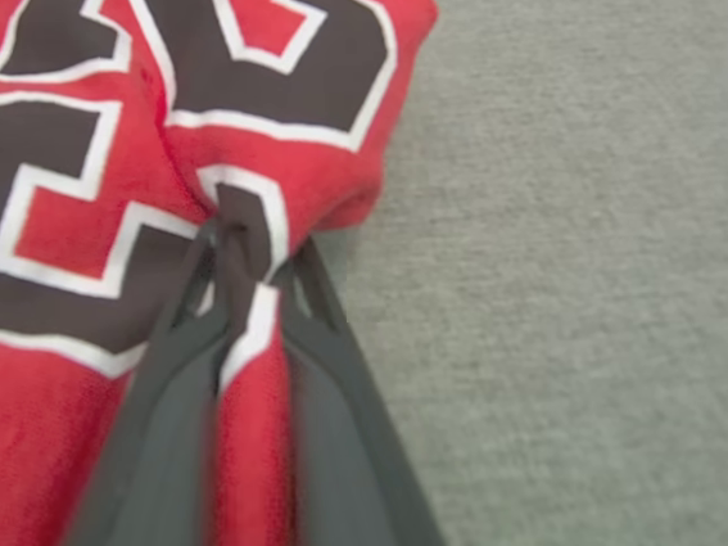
<question>hey which is further back, the spot at pixel column 509, row 388 or the spot at pixel column 415, row 156
Tell me briefly.</question>
<answer>The spot at pixel column 415, row 156 is further away.</answer>
<question>hey which is further back, the spot at pixel column 497, row 540 or the spot at pixel column 468, row 131
Tell me briefly.</question>
<answer>The spot at pixel column 468, row 131 is further away.</answer>
<question>hey which is further back, the spot at pixel column 415, row 234 or the spot at pixel column 542, row 520
Tell me briefly.</question>
<answer>The spot at pixel column 415, row 234 is further away.</answer>
<question>how far away is the spot at pixel column 497, row 540 from the spot at pixel column 509, row 388
Report lengths in cm. Tell me briefly.</question>
<answer>It comes to 2.4 cm.</answer>
<question>what depth is the spot at pixel column 641, row 433 at
Report lengths in cm. Tell me briefly.</question>
<answer>11.3 cm or so.</answer>
<question>How far is the spot at pixel column 468, row 131 to the spot at pixel column 542, row 520? Report lengths in cm. Tell me briefly.</question>
<answer>~8.1 cm</answer>
<question>dist the spot at pixel column 415, row 156 to the spot at pixel column 415, row 234? Report lengths in cm. Tell me briefly.</question>
<answer>Looks like 2.1 cm.</answer>
